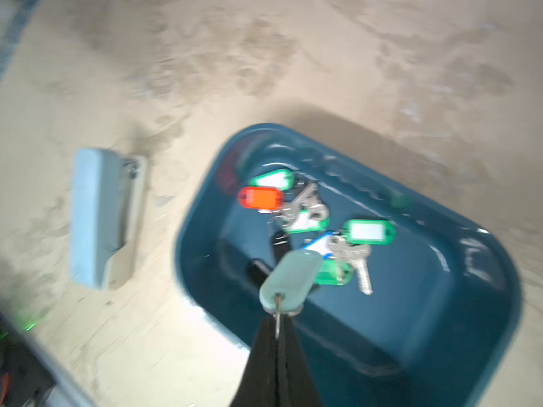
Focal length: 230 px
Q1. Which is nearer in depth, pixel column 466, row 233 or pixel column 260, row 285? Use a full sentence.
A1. In the comparison between pixel column 466, row 233 and pixel column 260, row 285, the closer to the camera is pixel column 466, row 233.

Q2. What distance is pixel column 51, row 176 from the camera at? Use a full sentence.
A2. Looking through the camera, pixel column 51, row 176 is about 13.2 inches away.

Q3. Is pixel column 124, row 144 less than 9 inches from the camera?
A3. No

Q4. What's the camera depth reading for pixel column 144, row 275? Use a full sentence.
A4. Pixel column 144, row 275 is at a depth of 11.3 inches.

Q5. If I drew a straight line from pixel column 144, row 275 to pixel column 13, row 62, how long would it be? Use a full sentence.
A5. Measured in 3D, the distance from pixel column 144, row 275 to pixel column 13, row 62 is 16.0 inches.

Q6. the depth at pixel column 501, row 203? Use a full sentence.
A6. The distance from the camera to pixel column 501, row 203 is 8.1 inches.

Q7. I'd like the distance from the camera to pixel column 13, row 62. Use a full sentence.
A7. The camera's distance to pixel column 13, row 62 comes out to 14.8 inches.

